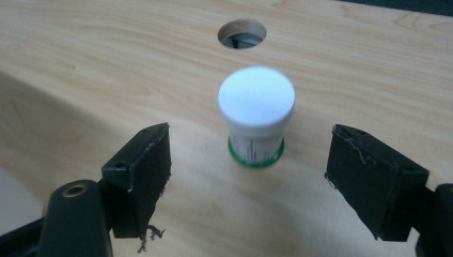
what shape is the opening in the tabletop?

round

Looking at the white jar seen at <256, 115>, how wide is it?

3.4 cm

At what distance from the camera does the white jar seen at <256, 115> appear?

11.6 cm

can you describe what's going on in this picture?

a small white container with a green rim at its base sits on a light wood-look surface, between two black gripper fingers. behind it there's a round hole in the surface, and a dark strip shows at the top right corner.

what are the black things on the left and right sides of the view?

they look like the fingers of a gripper.

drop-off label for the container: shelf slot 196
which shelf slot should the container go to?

it should go to shelf slot 196.

